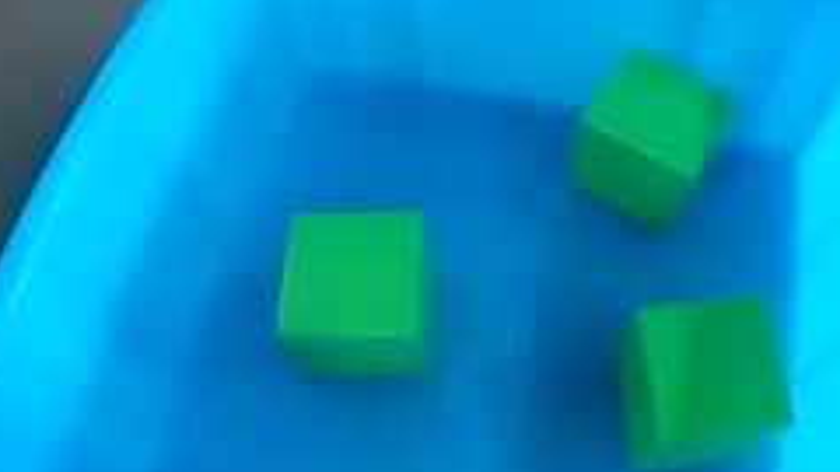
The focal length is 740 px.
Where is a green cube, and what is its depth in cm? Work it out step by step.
Position in the image: (358, 277)
Opposite edges: (281, 295), (428, 295)
Apparent size = 428 − 281 = 147 px
True size ≈ 3.1 cm
Distance = focal length × true size / apparent size = 740 × 3.1 / 147 = 15.6 cm
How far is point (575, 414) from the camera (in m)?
0.17
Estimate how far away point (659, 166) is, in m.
0.16
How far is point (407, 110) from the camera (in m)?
0.21
